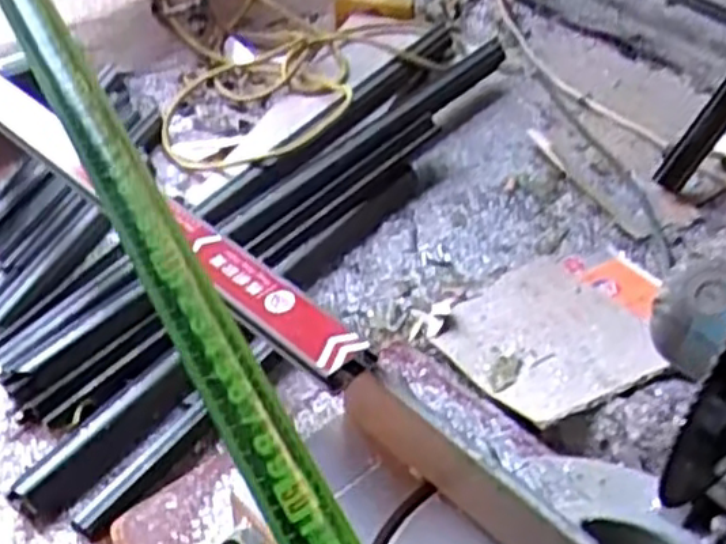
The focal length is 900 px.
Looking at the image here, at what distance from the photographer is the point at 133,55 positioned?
112.3 cm

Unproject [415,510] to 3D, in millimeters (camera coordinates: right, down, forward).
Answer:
(36, 163, 613)

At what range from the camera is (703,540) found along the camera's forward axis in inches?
22.84

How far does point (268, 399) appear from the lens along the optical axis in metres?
0.285

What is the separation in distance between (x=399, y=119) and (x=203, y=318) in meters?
0.764

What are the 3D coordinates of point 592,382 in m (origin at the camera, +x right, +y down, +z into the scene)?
(0.193, 0.094, 0.772)

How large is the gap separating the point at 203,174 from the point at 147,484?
39.0cm

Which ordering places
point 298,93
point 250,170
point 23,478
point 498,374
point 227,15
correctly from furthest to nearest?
point 227,15
point 298,93
point 250,170
point 498,374
point 23,478

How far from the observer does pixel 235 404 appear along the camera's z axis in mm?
288

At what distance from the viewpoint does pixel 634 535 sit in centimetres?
57.7

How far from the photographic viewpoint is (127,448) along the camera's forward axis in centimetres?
75.6

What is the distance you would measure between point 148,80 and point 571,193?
53.7 centimetres

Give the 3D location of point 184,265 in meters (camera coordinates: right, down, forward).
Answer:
(-0.063, -0.002, 0.315)

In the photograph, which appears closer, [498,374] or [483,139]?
[498,374]

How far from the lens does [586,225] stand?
958 millimetres

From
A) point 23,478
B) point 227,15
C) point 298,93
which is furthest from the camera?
point 227,15

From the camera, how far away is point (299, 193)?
0.941 meters

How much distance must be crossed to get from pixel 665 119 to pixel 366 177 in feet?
1.222

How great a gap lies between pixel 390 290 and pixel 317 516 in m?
0.639

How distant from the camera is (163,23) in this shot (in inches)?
45.17

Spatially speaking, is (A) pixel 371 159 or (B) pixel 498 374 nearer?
(B) pixel 498 374

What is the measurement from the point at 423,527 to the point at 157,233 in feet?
1.161

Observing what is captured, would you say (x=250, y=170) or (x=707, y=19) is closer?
(x=250, y=170)
